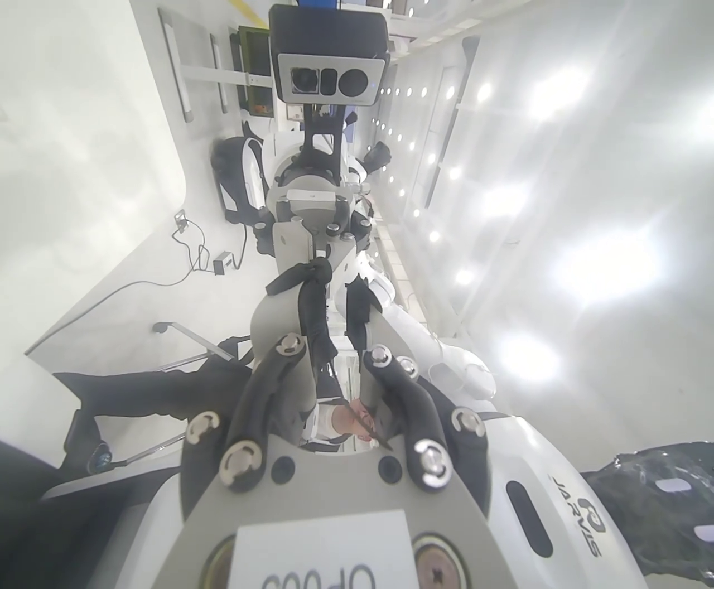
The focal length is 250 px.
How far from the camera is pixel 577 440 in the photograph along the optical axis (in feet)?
11.303

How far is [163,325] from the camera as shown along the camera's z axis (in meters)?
1.383

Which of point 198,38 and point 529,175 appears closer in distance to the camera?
point 198,38

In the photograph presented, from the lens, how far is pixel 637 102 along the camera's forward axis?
9.104 ft

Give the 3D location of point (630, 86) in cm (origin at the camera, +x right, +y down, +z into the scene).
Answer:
(324.6, -233.2, 281.4)

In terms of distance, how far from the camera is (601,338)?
3.197 meters

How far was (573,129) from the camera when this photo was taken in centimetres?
330.3

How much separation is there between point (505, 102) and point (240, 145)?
4.432m

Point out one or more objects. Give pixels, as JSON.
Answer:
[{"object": "zip tie", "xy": [367, 427]}]

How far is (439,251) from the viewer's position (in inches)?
220.55

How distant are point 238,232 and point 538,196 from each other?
14.061 feet

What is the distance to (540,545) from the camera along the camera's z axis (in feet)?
0.941

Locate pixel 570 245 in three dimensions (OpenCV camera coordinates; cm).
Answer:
(314.1, -65.6, 343.6)

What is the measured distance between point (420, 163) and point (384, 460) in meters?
6.711

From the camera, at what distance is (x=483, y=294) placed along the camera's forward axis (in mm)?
4759

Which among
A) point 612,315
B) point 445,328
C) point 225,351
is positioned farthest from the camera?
point 445,328

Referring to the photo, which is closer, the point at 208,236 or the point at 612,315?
the point at 208,236

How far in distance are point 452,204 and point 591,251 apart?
8.205 feet
